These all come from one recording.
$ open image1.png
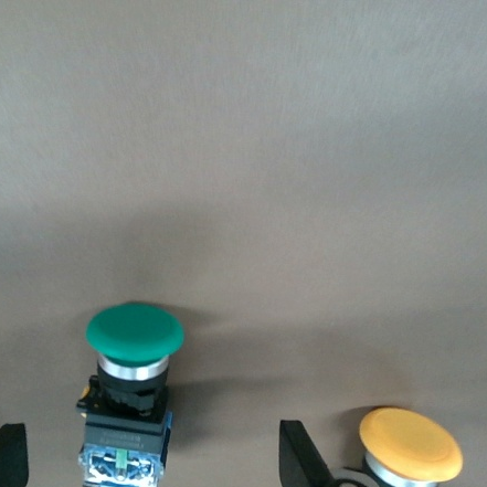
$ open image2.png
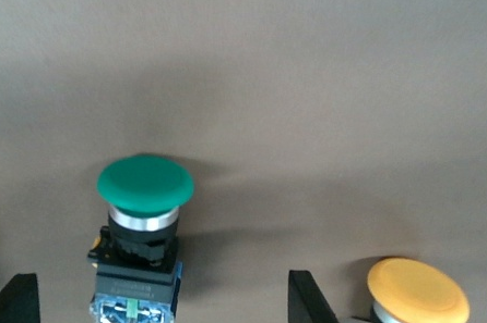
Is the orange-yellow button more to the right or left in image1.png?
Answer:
right
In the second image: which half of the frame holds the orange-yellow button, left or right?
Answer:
right
